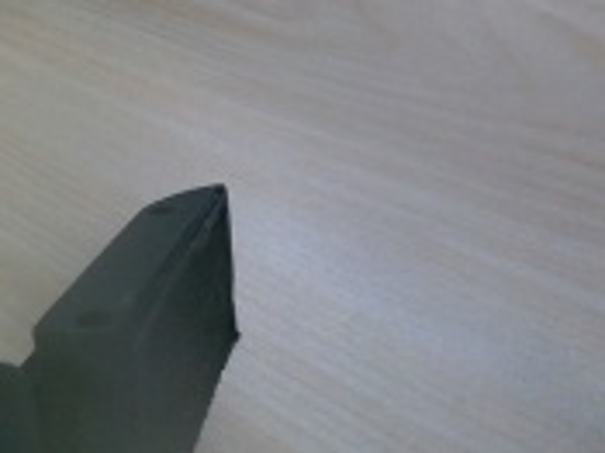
further back: pixel (337, 19) or pixel (288, 240): Pixel (337, 19).
camera range to pixel (516, 312): 6 inches.
pixel (243, 392)-to-pixel (136, 84) depth gap: 2 inches.
pixel (343, 451) z distance from camera: 6 inches.
pixel (105, 15) camera distance: 9 inches.
